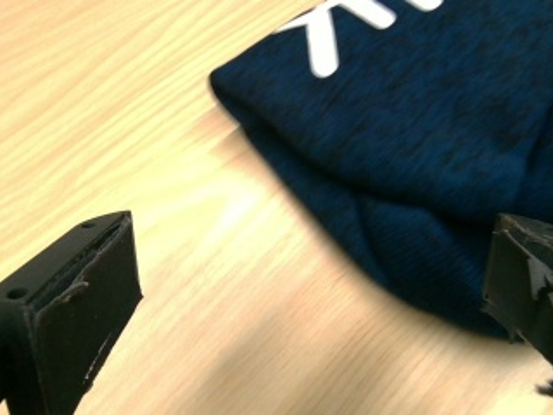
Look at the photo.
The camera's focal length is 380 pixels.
Prompt: closer to camera: the point at [114, 322] or the point at [514, 109]?
Response: The point at [114, 322]

Prompt: Next, the distance between the point at [76, 376] and the point at [552, 146]. Give it in mm.
Response: 152 mm

Prompt: Camera-to-point at [552, 146] range? Give it in mm.
Response: 127 mm

Prompt: What distance separates the point at [166, 294] from the camera? Give it in mm.
Response: 144 mm

